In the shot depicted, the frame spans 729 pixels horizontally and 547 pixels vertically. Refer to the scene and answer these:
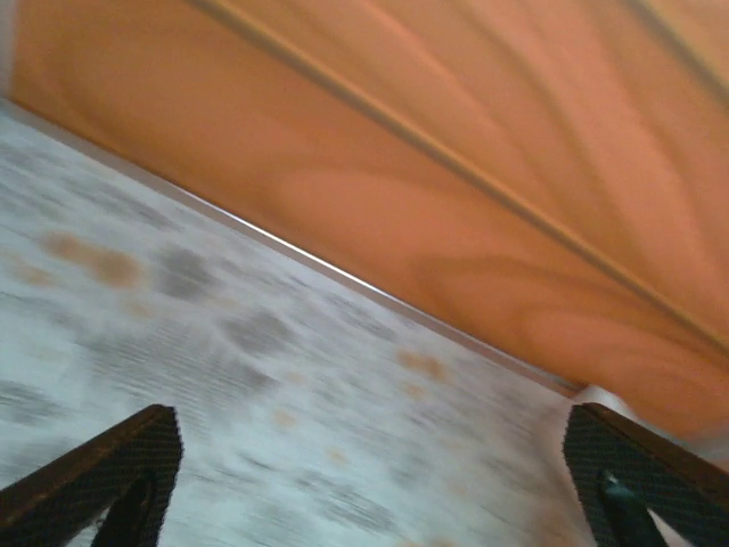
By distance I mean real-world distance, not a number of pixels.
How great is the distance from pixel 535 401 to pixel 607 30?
1.487 feet

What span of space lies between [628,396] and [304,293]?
61.9cm

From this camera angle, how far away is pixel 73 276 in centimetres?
35.4

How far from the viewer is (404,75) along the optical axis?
0.414 metres

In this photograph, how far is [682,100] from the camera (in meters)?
0.421

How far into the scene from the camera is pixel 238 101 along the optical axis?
0.436 m

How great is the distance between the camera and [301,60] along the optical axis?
1.337 ft

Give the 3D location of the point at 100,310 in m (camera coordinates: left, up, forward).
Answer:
(0.209, -0.030, 0.350)

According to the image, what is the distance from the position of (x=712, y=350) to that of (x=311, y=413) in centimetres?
64.1

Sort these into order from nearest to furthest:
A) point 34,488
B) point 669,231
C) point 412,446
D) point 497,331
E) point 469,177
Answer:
point 34,488 < point 412,446 < point 469,177 < point 669,231 < point 497,331

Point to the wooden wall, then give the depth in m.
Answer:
(456, 137), 0.455 m

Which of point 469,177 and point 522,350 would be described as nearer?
point 469,177

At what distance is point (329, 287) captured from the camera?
0.519 m

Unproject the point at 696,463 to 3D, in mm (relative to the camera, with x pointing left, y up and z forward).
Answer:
(-49, -28, 64)

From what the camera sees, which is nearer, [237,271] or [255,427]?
[255,427]

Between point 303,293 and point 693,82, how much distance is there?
43.0 cm

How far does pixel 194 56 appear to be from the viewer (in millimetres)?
407

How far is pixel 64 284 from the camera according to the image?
34.6cm
